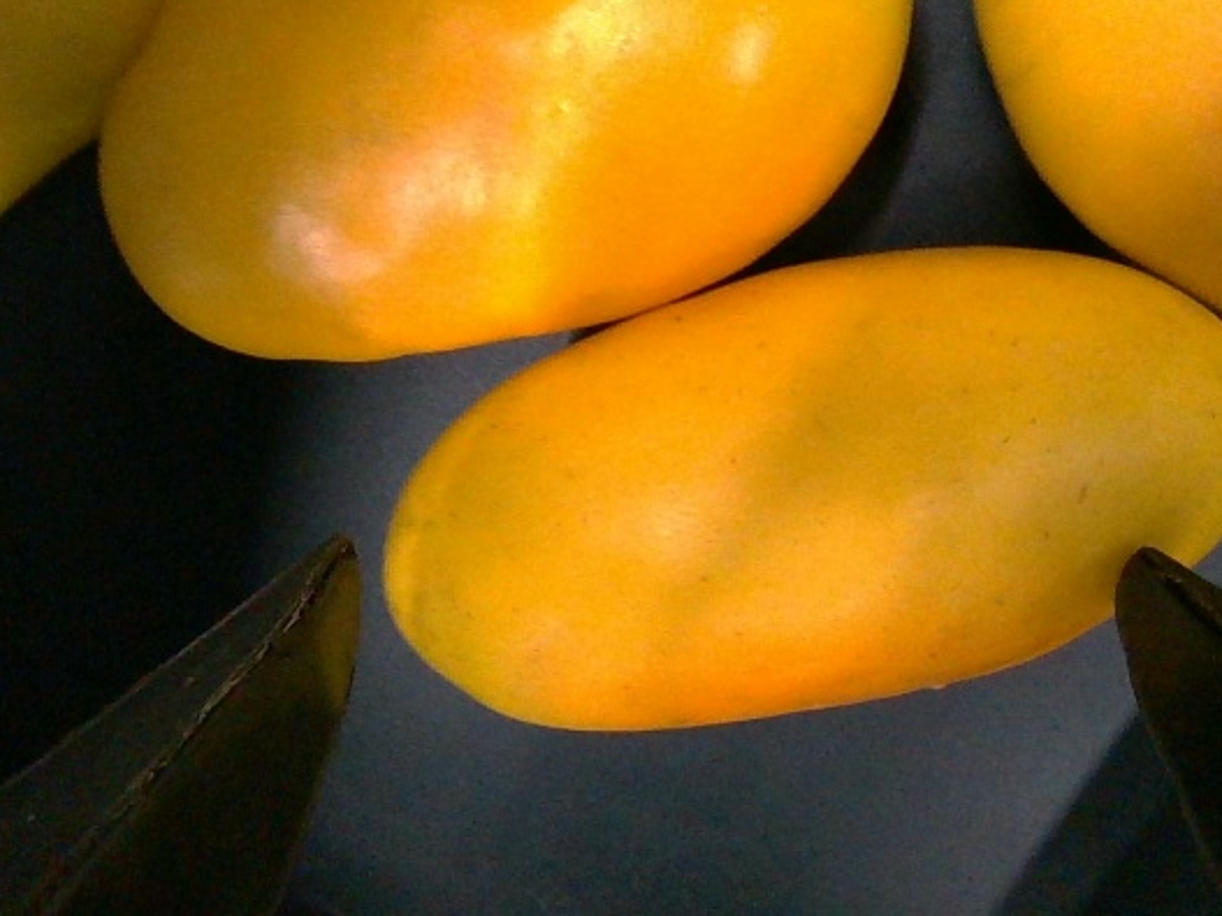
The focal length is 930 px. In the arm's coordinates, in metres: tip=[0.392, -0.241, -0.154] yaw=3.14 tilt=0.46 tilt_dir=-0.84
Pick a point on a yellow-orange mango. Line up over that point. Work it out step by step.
Yellow-orange mango: at (824, 485)
Where the gripper would land: (734, 577)
Offset right in the picture ~ 0.009 m
Offset up in the picture ~ 0.010 m
Picture right, in the arm's axes = (cos(yaw), sin(yaw)) = (cos(3.14), sin(3.14)) = (-1.000, 0.002)
Picture up, in the arm's axes = (-sin(yaw), cos(yaw)) = (-0.002, -1.000)
Move = offset right * picture right + offset up * picture up = 0.009 * (-1.000, 0.002) + 0.010 * (-0.002, -1.000) = (-0.009, -0.010) m
Goal = tip + move = (0.392, -0.241) + (-0.009, -0.010) = (0.383, -0.251) m
Distance to move = sqrt((-0.009)**2 + (-0.010)**2) = 0.013 m
Lined up before moving (within 0.02 m)? 0.013 < 0.02, so yes
